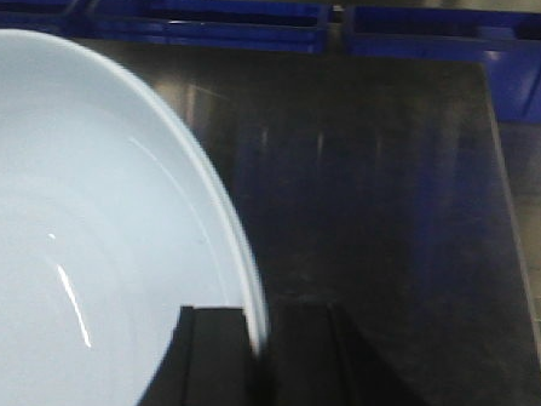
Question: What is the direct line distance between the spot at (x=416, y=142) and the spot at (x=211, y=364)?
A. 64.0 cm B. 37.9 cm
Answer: B

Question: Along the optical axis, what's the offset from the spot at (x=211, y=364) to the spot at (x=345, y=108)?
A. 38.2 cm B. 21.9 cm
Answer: A

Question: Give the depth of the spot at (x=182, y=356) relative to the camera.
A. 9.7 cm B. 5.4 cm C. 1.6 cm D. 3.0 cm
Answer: A

